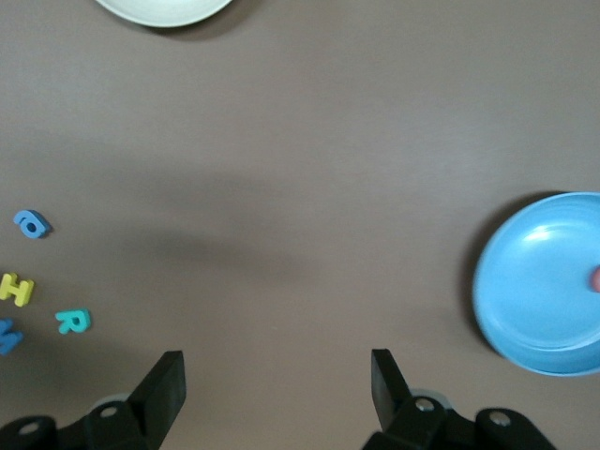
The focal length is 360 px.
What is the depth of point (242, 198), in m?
0.393
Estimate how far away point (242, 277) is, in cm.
40.6
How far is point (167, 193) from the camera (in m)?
0.394
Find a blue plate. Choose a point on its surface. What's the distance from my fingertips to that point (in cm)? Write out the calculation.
Where the fingertips would meet: pixel (278, 358), depth ≈ 16.4 cm
Blue plate: pixel (536, 299), depth ≈ 39.2 cm
Ahead = object depth - fingertip depth = 39.2 - 16.4 = 22.8 cm
Right of the fingertips ≈ 26.7 cm
Down from the fingertips ≈ 2.0 cm
Distance = √(ahead² + right² + down²) = √(22.8² + 26.7² + 2.0²) = 35.2 cm
